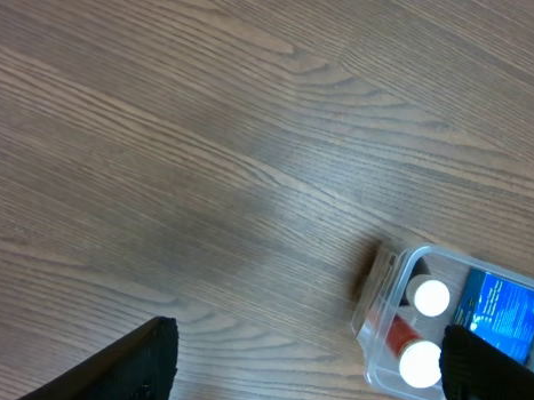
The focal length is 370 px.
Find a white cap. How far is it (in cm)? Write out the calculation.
Location: (419, 369)
Opposite edges: (420, 341), (420, 388)
Apparent size = 388 − 341 = 47 px
Physical size ≈ 3.5 cm
Depth = focal length × physical size / apparent size = 370 × 3.5 / 47 = 27.6 cm
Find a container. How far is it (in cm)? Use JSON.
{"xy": [401, 263], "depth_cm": 31.3}
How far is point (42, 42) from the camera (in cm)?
34.5
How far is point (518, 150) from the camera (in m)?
0.423
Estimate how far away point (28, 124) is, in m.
0.347
